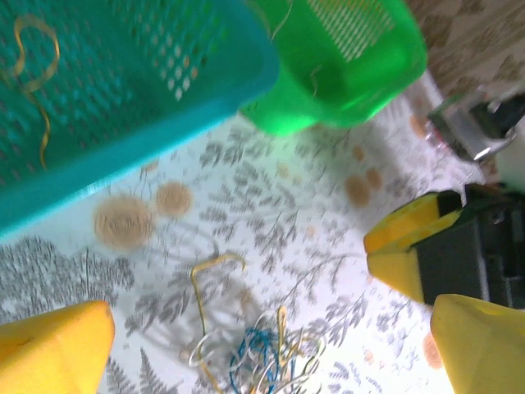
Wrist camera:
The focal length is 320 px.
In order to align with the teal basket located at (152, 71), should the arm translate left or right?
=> left
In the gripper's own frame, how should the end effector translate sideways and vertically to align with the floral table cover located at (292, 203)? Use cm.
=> right: 2.5 centimetres, down: 7.4 centimetres
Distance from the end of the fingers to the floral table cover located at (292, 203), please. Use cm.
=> 23.2 centimetres
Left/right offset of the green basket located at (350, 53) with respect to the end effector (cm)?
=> right: 11.1 centimetres
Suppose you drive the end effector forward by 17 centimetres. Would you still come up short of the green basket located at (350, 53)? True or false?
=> true
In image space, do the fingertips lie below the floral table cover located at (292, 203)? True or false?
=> true
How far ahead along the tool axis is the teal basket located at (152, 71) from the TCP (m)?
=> 0.219 metres
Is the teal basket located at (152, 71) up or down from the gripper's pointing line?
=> up
